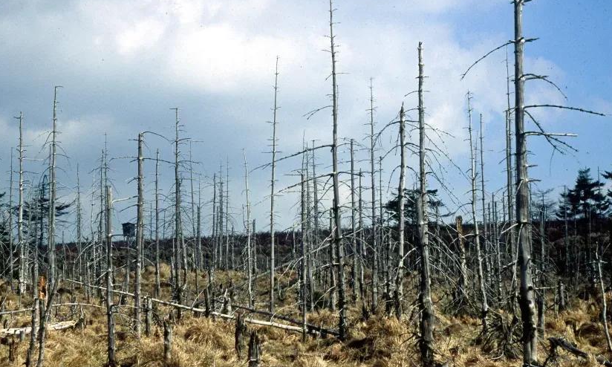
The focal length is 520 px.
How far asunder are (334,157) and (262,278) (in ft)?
93.5

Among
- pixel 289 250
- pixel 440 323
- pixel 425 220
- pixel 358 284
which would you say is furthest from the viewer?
pixel 289 250

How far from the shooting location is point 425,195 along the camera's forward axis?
1064cm

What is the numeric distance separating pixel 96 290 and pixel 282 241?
23922 mm

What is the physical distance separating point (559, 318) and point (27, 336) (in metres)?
18.3

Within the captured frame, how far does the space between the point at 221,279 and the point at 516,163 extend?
30.9 meters

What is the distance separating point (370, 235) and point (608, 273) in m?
13.8

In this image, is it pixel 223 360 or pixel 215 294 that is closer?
pixel 223 360

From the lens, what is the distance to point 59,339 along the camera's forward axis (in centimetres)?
1578

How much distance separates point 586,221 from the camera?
151 feet

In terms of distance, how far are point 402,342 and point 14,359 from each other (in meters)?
10.1

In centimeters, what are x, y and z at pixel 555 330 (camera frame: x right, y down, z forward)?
(751, 446, 1594)

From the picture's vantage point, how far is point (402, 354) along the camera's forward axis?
1081cm

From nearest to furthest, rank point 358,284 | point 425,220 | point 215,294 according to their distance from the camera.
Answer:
1. point 425,220
2. point 215,294
3. point 358,284

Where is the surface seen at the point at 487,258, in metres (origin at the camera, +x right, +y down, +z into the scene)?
(8.05, 3.36, 23.41)

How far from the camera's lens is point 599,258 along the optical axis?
50.2 feet

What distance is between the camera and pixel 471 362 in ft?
35.4

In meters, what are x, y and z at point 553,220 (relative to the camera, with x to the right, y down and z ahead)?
(25.75, 3.86, 55.29)

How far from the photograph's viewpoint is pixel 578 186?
46787 mm

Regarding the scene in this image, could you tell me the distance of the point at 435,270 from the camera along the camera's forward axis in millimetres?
12804

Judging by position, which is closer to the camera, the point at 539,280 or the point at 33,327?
the point at 33,327

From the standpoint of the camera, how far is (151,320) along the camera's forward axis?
1939 centimetres

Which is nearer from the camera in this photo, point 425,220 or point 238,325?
point 425,220
